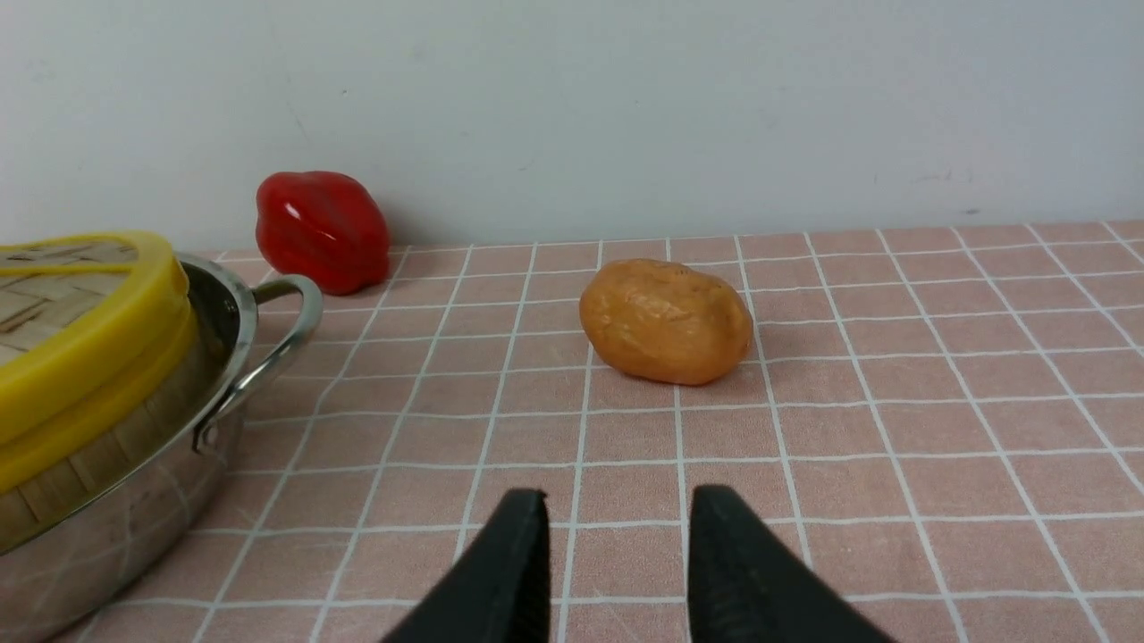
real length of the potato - 8.9 centimetres
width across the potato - 6.0 centimetres
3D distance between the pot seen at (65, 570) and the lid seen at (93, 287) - 12.1 centimetres
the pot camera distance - 28.4 centimetres
